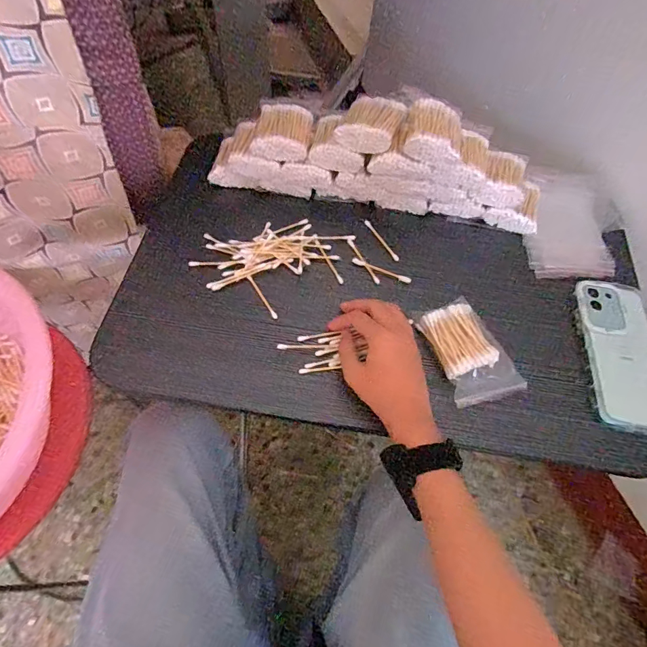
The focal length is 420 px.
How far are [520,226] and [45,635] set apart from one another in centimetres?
96.6

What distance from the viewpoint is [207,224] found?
58.0cm

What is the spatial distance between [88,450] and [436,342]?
0.745 meters

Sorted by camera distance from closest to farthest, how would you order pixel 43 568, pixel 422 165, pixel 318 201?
pixel 422 165
pixel 318 201
pixel 43 568

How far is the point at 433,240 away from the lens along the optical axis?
51.7 centimetres

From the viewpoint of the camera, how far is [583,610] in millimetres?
729

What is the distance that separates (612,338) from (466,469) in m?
0.497

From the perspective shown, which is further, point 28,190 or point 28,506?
point 28,190

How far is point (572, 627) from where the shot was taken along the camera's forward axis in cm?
71.8

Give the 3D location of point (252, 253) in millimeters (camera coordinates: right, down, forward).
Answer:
(-81, -79, 478)

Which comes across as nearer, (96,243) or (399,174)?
(399,174)

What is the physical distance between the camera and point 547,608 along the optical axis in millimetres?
739

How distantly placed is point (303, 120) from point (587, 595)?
90.2 cm

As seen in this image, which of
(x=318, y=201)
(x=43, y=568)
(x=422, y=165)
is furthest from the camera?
(x=43, y=568)

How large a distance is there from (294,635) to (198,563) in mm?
137

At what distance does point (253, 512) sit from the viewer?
0.807 meters

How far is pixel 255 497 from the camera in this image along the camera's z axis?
817 millimetres

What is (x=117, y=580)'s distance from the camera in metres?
0.418

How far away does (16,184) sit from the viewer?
47.8cm

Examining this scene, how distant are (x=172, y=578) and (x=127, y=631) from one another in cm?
5.5

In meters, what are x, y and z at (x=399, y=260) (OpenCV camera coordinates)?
(0.090, -0.075, 0.498)

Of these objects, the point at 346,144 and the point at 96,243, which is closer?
the point at 346,144

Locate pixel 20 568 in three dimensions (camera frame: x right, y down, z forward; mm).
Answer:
(-537, 434, 742)
